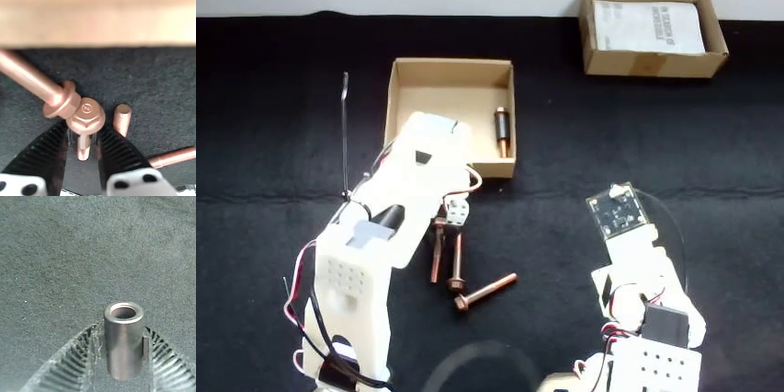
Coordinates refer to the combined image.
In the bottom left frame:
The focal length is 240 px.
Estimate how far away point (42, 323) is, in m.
0.165
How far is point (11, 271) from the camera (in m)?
0.161
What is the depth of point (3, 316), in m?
0.158
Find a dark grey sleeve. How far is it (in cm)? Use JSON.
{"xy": [124, 338], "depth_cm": 11.2}
